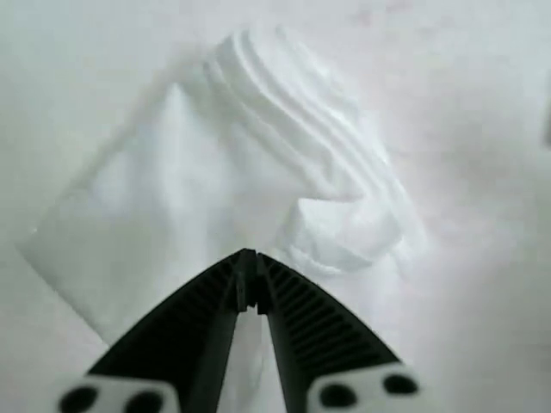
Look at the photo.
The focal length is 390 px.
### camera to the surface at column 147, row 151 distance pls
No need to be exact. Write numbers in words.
One hundred ninety-six millimetres.

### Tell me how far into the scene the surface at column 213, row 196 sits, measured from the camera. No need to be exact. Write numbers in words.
One hundred ninety-nine millimetres.

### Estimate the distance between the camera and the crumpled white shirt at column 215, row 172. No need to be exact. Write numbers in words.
One hundred ninety-seven millimetres.

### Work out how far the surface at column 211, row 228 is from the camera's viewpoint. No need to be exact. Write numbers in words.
Two hundred three millimetres.

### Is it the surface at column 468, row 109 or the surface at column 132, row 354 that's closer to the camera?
The surface at column 132, row 354.

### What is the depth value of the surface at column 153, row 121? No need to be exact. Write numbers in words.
One hundred ninety-two millimetres.

